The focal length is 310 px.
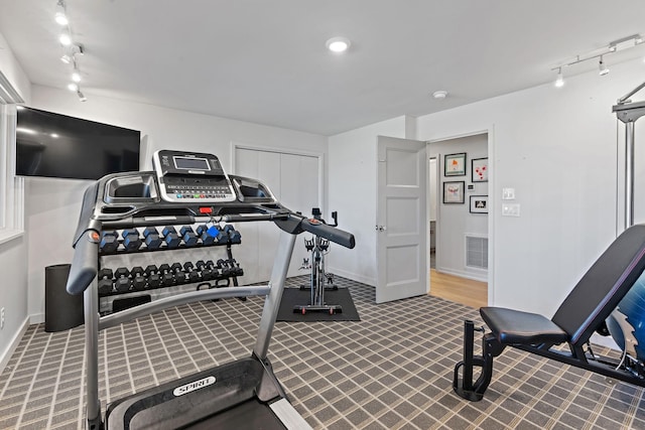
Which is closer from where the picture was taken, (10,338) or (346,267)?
(10,338)

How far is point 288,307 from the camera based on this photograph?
140 inches

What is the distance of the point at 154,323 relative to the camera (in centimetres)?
315

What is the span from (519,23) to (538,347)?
2.07 metres

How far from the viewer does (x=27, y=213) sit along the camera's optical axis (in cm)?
305

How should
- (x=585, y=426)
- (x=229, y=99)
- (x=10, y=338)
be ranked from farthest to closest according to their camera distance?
(x=229, y=99), (x=10, y=338), (x=585, y=426)

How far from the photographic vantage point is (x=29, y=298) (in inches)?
122

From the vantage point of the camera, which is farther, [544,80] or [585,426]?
[544,80]

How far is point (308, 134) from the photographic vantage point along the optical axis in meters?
5.18

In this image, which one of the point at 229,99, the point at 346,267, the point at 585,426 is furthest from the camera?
the point at 346,267

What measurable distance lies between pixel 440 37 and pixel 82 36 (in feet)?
8.46

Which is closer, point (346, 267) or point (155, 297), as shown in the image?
point (155, 297)

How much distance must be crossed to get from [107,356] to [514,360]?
3.24 meters

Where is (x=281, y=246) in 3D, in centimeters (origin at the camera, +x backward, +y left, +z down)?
(-187, 25, 19)

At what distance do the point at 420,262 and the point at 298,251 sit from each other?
196 centimetres

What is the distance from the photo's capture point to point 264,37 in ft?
7.32

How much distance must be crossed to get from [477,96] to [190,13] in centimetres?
294

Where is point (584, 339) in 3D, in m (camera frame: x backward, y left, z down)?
(-1.75, -1.48, 0.71)

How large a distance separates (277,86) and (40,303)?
10.8 ft

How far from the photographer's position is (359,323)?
10.4 ft

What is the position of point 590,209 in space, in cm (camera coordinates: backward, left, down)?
(-280, -243, -5)

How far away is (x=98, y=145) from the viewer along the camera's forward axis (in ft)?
10.5

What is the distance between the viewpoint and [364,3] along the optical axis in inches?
72.5
